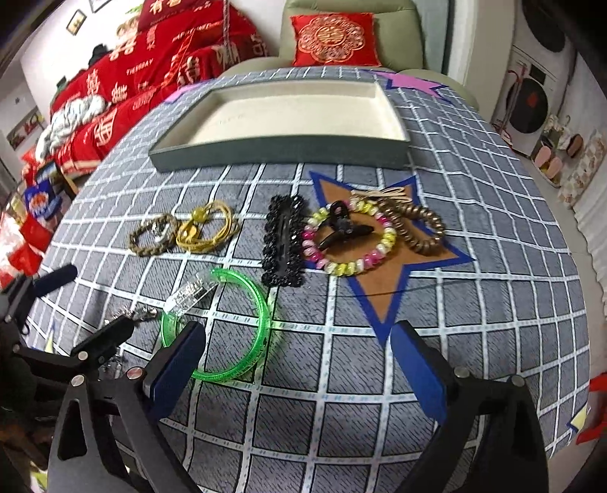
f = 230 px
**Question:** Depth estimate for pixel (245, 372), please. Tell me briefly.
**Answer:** Somewhere near 13.0 cm.

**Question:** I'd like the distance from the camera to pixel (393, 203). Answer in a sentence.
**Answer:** The camera is 17.4 cm from pixel (393, 203).

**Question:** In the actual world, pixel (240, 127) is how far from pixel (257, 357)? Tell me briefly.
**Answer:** Roughly 27.8 cm in a straight line.

